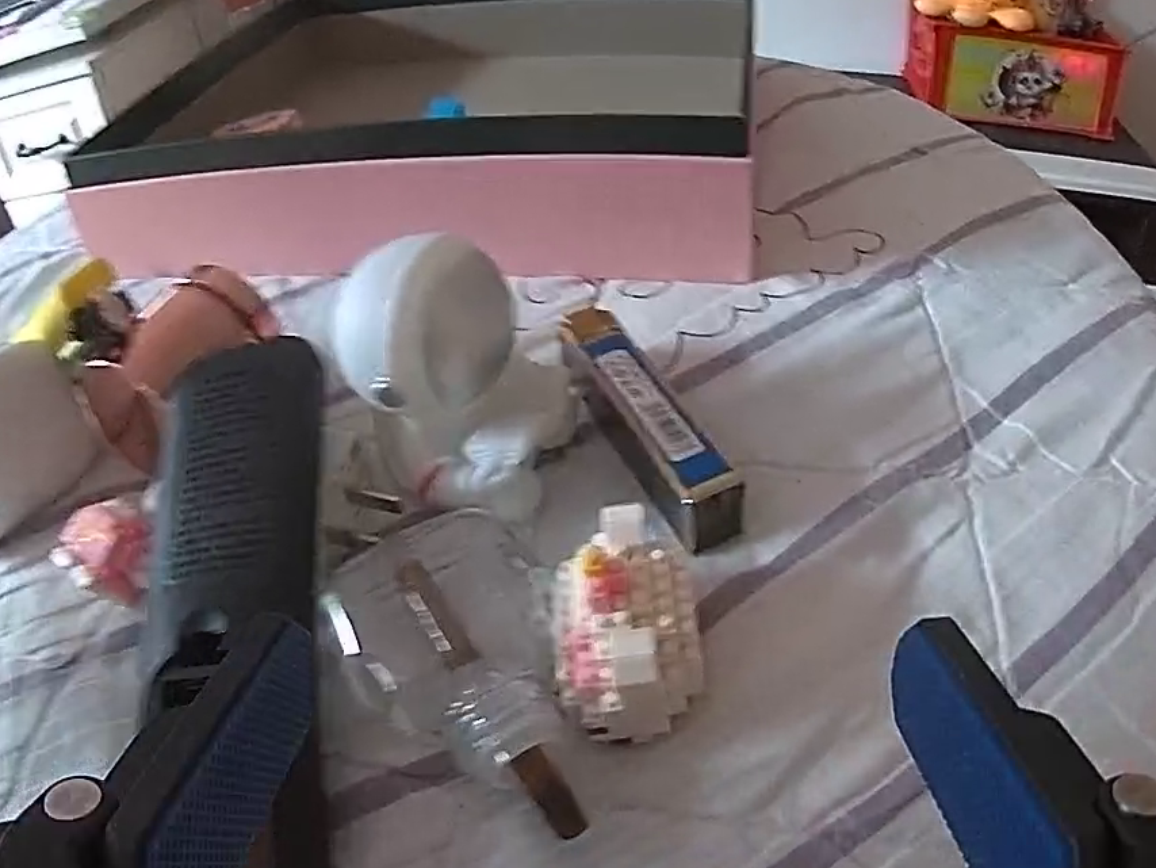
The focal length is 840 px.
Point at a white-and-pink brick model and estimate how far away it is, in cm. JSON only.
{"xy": [626, 607], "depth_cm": 15.2}
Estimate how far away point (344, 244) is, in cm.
29.4
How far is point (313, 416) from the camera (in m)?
0.194
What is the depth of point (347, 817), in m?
0.147
